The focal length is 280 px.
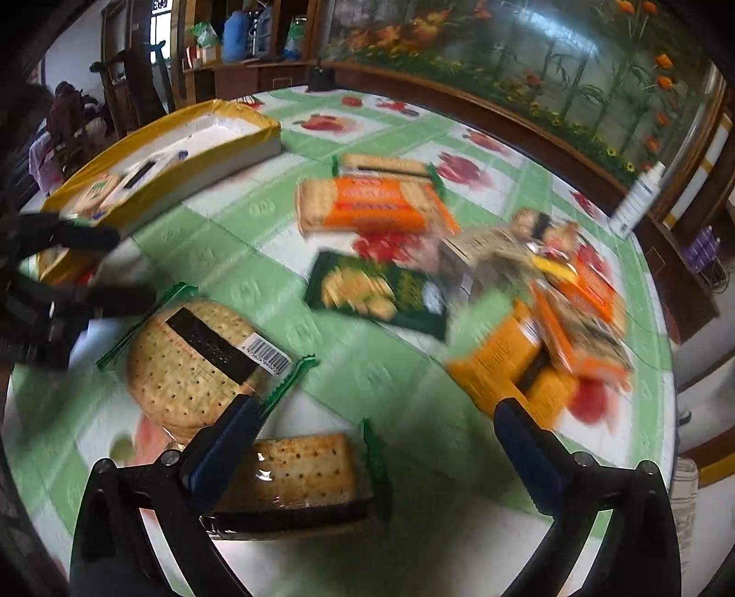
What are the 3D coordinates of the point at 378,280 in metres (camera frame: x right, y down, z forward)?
(0.002, -0.022, 0.175)

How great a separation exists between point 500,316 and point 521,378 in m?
0.060

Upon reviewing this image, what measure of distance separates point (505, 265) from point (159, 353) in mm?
214

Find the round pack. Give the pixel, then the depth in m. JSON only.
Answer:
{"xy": [193, 363], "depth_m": 0.116}

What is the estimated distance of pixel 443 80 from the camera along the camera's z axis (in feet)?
2.799

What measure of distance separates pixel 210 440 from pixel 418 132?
0.459m

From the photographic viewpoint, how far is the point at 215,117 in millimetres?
286

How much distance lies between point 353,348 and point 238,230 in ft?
0.429

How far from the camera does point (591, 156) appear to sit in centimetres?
75.9

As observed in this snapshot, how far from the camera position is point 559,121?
0.748 meters

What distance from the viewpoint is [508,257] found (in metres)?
0.170

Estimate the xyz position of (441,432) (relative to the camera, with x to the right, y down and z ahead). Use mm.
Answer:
(36, 62, 140)

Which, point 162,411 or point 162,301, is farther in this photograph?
point 162,301

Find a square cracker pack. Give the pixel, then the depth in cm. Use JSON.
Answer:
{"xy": [299, 473], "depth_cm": 9.8}

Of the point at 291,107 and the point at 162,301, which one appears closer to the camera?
the point at 162,301

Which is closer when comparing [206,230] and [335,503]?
[335,503]

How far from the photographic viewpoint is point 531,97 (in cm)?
74.2

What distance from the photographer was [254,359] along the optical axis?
0.422 feet

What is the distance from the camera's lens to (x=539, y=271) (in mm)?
177
